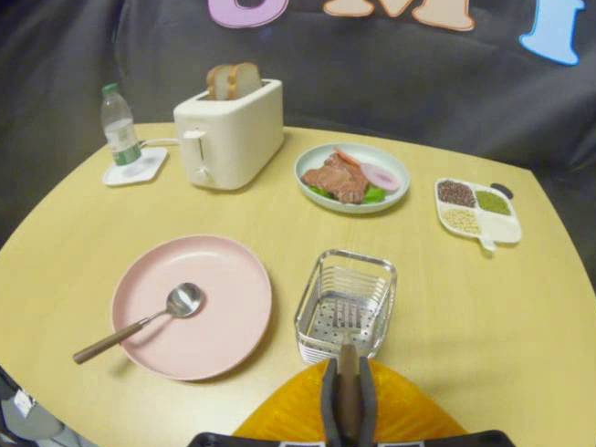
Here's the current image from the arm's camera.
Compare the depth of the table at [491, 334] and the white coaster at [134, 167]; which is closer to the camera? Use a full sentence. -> Of the white coaster at [134, 167] and the table at [491, 334], the one nearer the lens is the table.
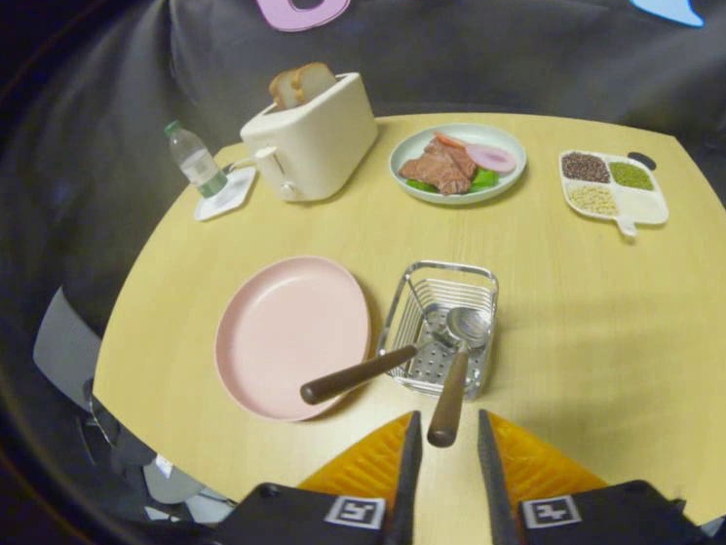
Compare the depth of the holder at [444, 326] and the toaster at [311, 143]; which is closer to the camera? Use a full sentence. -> Of the toaster at [311, 143] and the holder at [444, 326], the one nearer the lens is the holder.
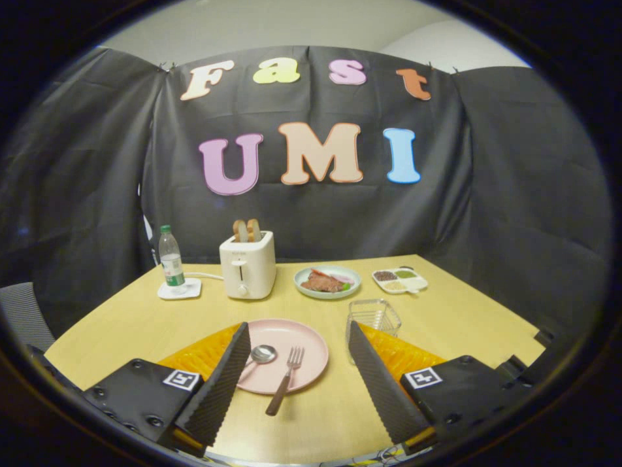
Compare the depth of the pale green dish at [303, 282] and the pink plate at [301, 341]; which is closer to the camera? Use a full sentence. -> Of the pink plate at [301, 341] and the pale green dish at [303, 282], the one nearer the lens is the pink plate.
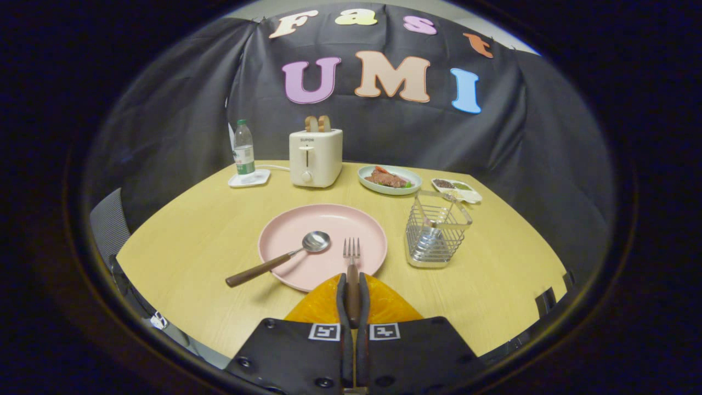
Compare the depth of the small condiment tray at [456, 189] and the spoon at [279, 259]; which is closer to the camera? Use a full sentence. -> Of the spoon at [279, 259] and the small condiment tray at [456, 189], the one nearer the lens is the spoon.
